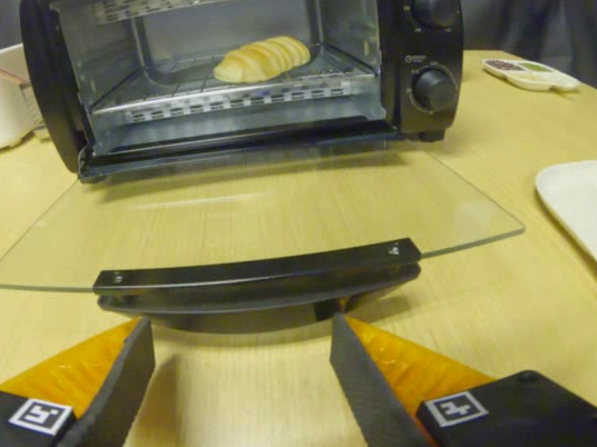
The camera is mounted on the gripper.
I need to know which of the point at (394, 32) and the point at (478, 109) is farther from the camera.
point at (478, 109)
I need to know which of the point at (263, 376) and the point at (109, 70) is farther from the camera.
point at (109, 70)
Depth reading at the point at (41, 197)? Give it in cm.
29.3
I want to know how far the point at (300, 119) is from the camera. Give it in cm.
31.0
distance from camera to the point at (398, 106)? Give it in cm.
28.3
